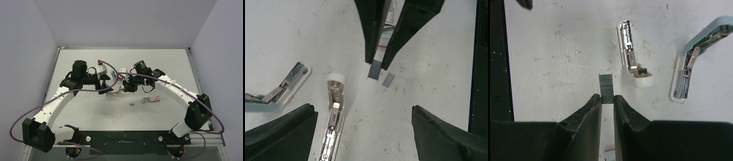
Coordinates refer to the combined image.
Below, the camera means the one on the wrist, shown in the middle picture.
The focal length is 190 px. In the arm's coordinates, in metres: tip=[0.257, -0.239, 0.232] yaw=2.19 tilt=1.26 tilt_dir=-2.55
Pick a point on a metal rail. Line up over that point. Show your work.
Metal rail: at (332, 124)
Where the gripper would land: (356, 139)
Gap right in the picture ≈ -0.044 m
Gap up in the picture ≈ 0.024 m
Picture right, in the arm's axes = (cos(yaw), sin(yaw)) = (cos(2.19), sin(2.19)) = (-0.580, 0.814)
Picture up, in the arm's axes = (-sin(yaw), cos(yaw)) = (-0.814, -0.580)
Move = gap right × picture right + gap up × picture up = -0.044 × (-0.580, 0.814) + 0.024 × (-0.814, -0.580) = (0.006, -0.050) m
New position = tip + move = (0.257, -0.239) + (0.006, -0.050) = (0.263, -0.289) m
Distance to move = √(0.006² + (-0.050)²) = 0.050 m
Lined up to begin with (within 0.02 m)? 0.050 ≥ 0.02, so no
